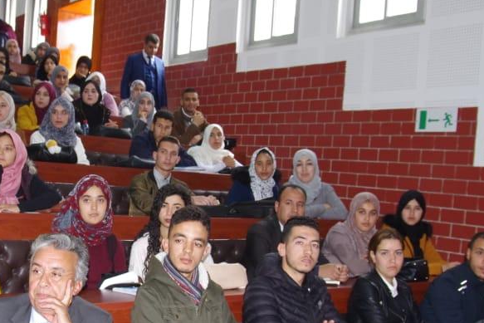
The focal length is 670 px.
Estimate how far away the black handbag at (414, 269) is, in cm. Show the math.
Edge pixels: (399, 274), (429, 274)
Real size ≈ 17.0 cm
Apparent size = 429 - 399 = 30 px
Depth = focal length * real size / apparent size = 670 * 17.0 / 30 = 379.7 cm
